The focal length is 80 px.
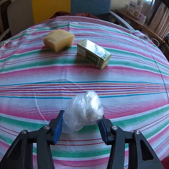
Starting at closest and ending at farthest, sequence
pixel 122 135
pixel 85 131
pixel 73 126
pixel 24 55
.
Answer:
pixel 122 135 → pixel 73 126 → pixel 85 131 → pixel 24 55

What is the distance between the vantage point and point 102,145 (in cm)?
10.0

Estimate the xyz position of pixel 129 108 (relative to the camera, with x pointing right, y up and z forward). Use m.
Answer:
(0.087, -0.043, 0.132)

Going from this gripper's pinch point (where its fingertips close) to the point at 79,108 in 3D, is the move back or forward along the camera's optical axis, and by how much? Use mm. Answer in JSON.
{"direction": "back", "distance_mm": 38}

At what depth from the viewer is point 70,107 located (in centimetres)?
9.2

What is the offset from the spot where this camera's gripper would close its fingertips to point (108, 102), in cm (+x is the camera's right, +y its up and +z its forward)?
(4.8, 1.5, 0.8)

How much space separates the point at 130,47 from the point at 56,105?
278mm

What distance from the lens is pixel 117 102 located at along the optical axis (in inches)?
5.34

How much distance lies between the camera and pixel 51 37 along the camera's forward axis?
0.155 metres

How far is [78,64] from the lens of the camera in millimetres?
164

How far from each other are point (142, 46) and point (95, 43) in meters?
0.221

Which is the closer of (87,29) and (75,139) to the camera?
(75,139)

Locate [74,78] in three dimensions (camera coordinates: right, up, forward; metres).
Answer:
(-0.018, 0.011, 0.149)

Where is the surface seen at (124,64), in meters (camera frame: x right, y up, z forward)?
(0.102, 0.053, 0.179)

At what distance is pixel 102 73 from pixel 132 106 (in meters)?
0.091

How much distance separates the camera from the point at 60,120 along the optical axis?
0.090 metres

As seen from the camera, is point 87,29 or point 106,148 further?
point 87,29

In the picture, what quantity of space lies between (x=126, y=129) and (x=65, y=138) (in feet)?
0.352

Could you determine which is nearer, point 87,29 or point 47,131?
point 47,131

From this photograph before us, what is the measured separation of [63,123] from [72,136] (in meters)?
0.035

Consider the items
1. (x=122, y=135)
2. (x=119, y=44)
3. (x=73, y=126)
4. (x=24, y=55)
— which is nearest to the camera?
(x=122, y=135)

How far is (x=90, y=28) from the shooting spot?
24.1 centimetres

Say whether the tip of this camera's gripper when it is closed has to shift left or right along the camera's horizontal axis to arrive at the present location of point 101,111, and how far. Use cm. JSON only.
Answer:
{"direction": "right", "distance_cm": 2.6}

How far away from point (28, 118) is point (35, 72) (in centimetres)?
9.6

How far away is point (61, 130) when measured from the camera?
89 millimetres

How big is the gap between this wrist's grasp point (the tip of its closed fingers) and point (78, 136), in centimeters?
4.0

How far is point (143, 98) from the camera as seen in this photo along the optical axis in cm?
14.4
